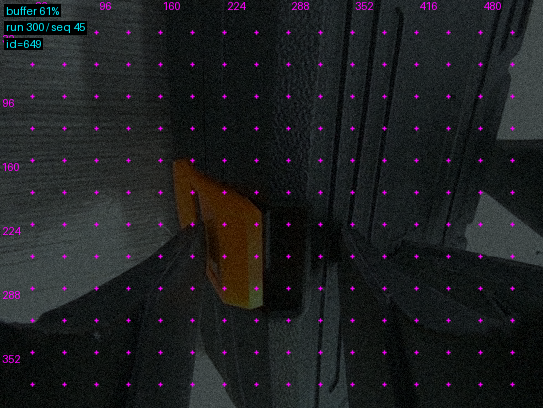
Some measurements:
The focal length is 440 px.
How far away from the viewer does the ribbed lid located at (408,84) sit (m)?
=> 0.138
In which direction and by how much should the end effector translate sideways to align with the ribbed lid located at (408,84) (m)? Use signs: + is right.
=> 0.044
